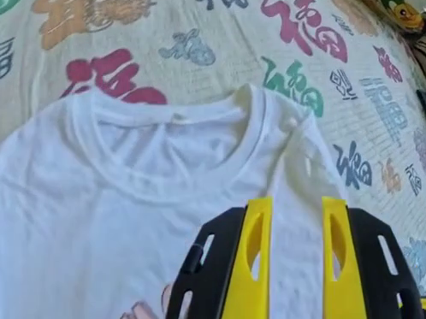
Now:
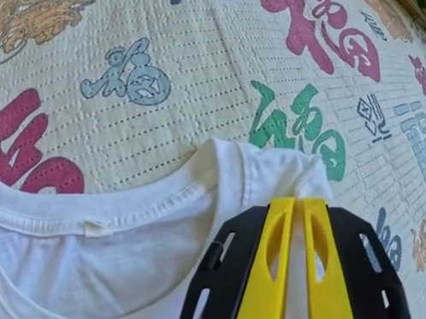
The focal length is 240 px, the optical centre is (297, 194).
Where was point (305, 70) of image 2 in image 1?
[293, 52]
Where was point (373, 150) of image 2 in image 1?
[343, 104]
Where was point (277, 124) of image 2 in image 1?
[278, 80]
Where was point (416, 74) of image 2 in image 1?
[379, 60]
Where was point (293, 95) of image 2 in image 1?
[287, 66]
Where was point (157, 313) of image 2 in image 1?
[212, 178]
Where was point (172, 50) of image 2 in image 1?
[213, 37]
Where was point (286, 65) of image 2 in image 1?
[281, 49]
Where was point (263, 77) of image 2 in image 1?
[268, 55]
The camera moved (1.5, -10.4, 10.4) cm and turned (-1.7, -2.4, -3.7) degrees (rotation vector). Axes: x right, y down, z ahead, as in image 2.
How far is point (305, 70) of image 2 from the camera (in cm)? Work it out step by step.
Match in image 1: (293, 52)
Lens distortion: too large to triangulate
Estimated depth ≈ 23.3 cm
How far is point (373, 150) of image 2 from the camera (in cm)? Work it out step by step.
Match in image 1: (343, 104)
Lens distortion: too large to triangulate
Estimated depth ≈ 27.0 cm
